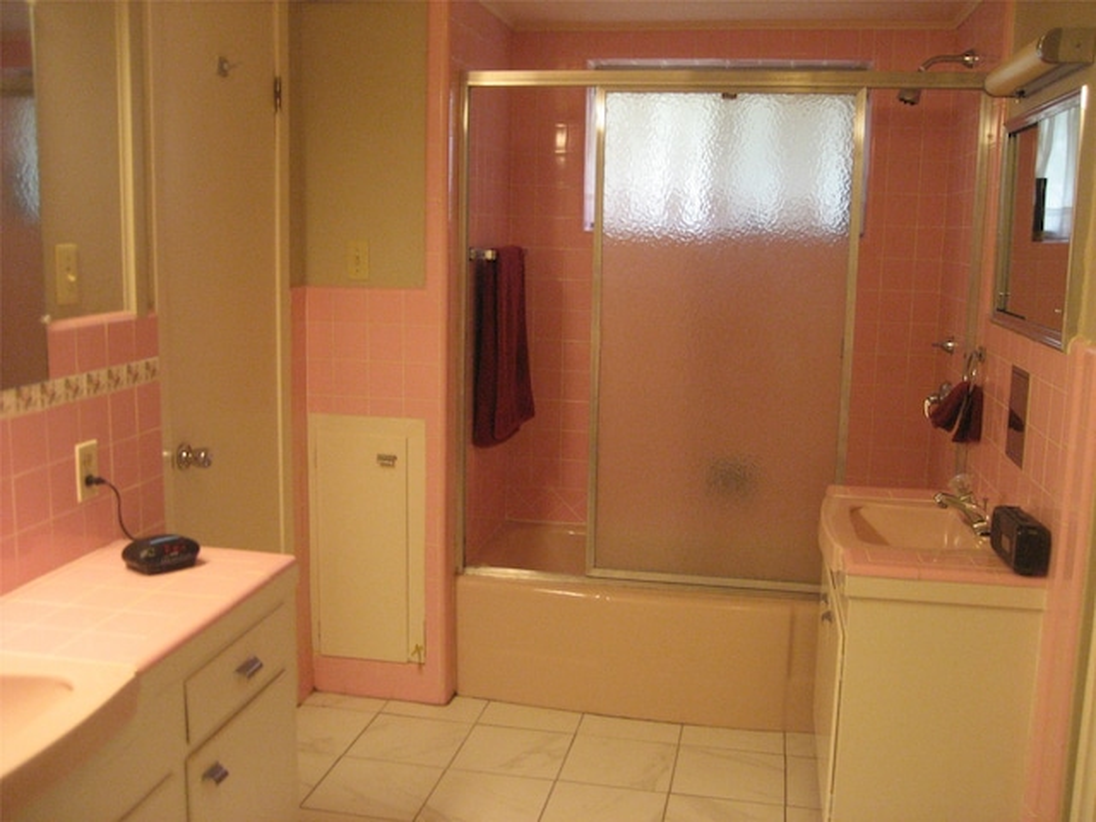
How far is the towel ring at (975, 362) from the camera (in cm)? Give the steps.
Edges: (980, 346), (966, 380)
Physical size: about 10.2 cm
Size in the image = sqrt((980 - 966)^2 + (380 - 346)^2) = 37 px
Focal length: about 1120 px
Distance = focal length * physical size / size in the image = 1120 * 10.2 / 37 = 308.8 cm
